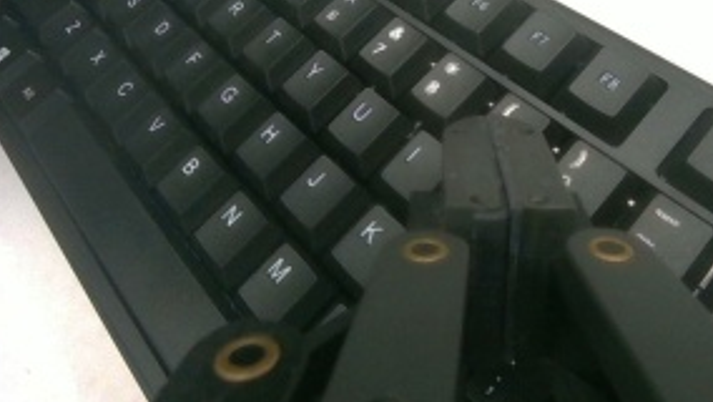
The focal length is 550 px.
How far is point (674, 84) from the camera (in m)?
0.118
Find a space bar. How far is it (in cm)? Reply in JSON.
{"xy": [166, 302], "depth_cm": 11.8}
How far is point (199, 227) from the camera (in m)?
0.126
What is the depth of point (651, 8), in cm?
15.3
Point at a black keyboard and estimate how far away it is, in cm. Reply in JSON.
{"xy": [227, 61], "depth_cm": 15.4}
